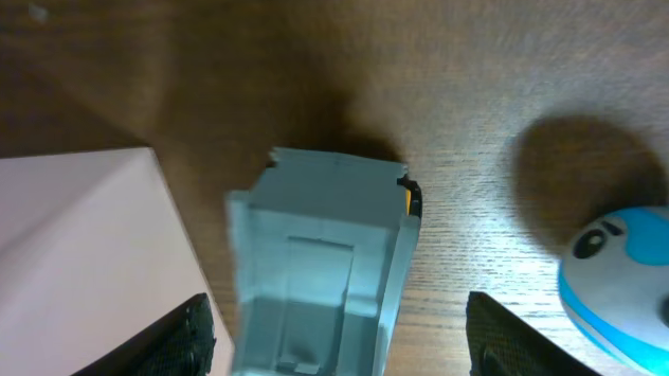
Looking at pixel (273, 328) and pixel (338, 130), what sits nearer the lens is pixel (273, 328).
Relative to the camera, pixel (210, 40) sits at a depth of 128 mm.
Pixel (603, 260) sits 116 mm from the camera.
Along the camera's viewing axis, pixel (475, 359) is 81 mm out.
From the viewpoint of this photo, pixel (143, 275) is 146 mm away.
A straight line from pixel (475, 359) to pixel (143, 275) would be 132 mm long.
Seen from the camera, pixel (111, 65) lies at a depth of 137 mm.
